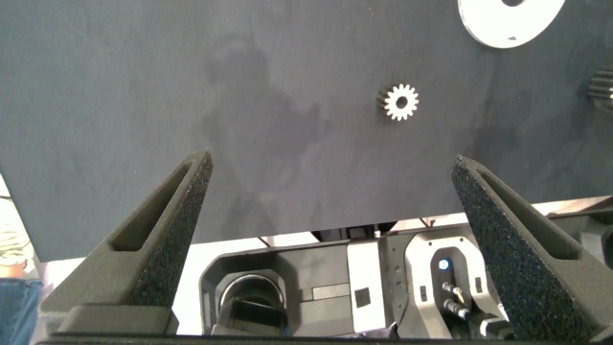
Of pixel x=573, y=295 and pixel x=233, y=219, pixel x=573, y=295 is higher.
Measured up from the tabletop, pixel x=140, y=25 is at 0.0 in.
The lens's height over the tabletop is 14.3 in.
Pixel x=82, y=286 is 11.9 in above the tabletop.
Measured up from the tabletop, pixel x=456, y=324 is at 1.2 in.
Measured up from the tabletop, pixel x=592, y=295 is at 12.6 in.
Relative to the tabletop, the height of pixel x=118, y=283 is 11.9 in.
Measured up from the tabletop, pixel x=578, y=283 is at 12.5 in.
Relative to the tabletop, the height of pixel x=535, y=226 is 11.7 in.
